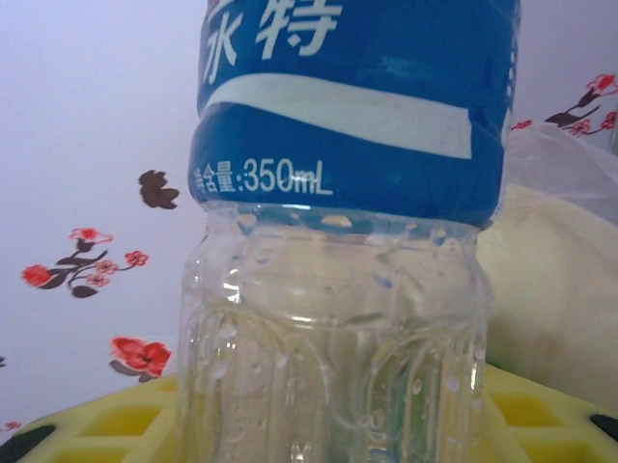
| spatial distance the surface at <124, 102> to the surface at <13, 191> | 128 millimeters. |
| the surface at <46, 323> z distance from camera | 415 millimeters. |
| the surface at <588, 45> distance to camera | 293 millimeters. |
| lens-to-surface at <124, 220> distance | 339 millimeters. |
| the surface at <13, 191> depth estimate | 303 millimeters. |
